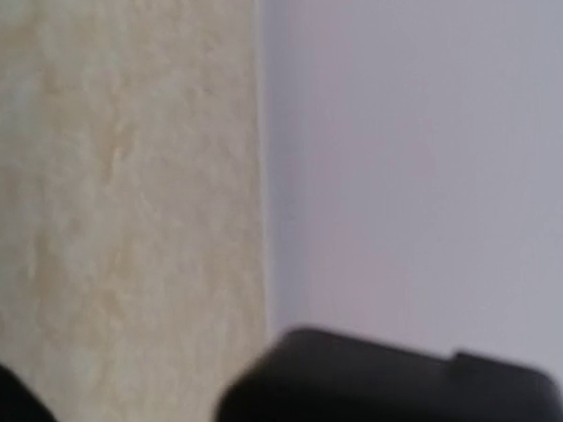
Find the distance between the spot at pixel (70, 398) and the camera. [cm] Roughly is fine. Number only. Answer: 35
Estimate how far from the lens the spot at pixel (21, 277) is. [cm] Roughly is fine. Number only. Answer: 32
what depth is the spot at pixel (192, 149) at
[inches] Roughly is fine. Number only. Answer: 19
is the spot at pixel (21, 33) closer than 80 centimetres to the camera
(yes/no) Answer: Yes.
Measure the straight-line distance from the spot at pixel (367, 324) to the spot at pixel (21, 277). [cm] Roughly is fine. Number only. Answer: 34
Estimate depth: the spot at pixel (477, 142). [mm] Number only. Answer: 568
